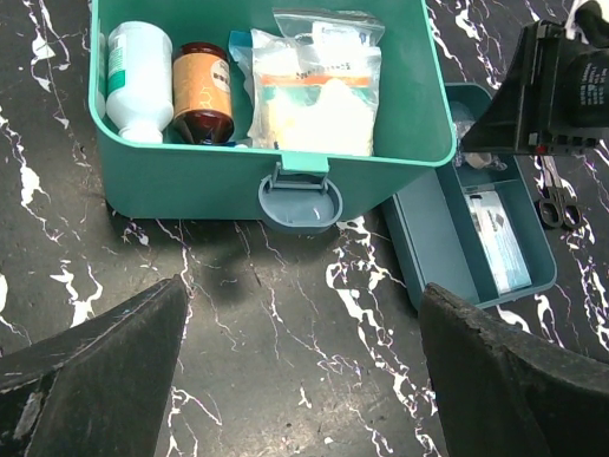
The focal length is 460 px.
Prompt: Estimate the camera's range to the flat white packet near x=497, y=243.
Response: 17.2in.

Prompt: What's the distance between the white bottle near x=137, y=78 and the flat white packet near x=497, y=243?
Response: 13.5in.

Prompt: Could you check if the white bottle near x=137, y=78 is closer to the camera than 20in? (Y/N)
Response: Y.

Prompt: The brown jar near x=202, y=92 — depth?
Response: 13.1in.

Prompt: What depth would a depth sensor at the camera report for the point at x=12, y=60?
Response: 13.2in.

